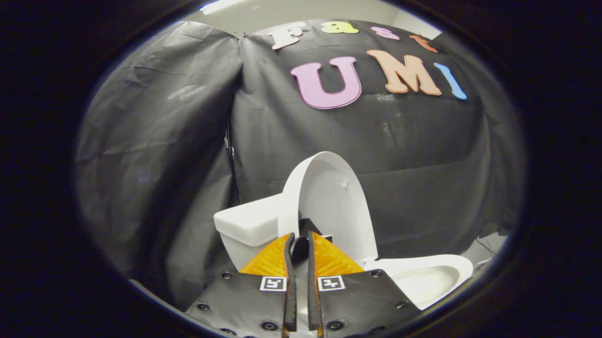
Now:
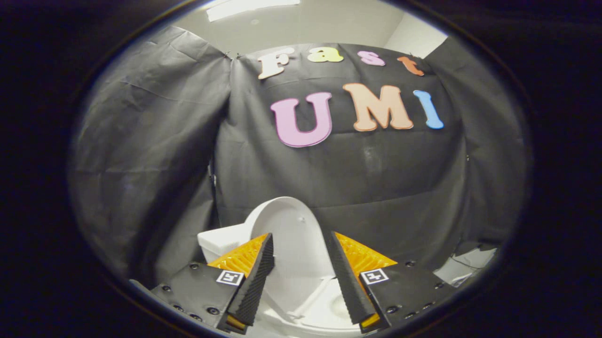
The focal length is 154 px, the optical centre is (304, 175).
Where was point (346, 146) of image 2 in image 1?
[378, 108]
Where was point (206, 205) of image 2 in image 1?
[224, 181]
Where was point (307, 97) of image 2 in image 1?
[331, 61]
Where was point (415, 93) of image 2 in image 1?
[435, 65]
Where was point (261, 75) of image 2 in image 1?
[275, 46]
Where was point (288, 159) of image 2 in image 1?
[316, 122]
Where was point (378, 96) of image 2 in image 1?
[403, 63]
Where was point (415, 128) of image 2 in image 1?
[443, 96]
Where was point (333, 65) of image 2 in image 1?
[350, 35]
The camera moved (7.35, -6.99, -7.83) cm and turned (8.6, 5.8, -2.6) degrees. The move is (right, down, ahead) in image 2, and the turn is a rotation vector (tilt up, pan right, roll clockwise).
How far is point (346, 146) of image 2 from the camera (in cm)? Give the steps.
Match in image 1: (378, 108)
Lens distortion: too large to triangulate
Depth by eye: about 67.0 cm
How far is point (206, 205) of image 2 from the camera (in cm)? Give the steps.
Match in image 1: (224, 181)
Lens distortion: too large to triangulate
Depth by eye: about 61.1 cm
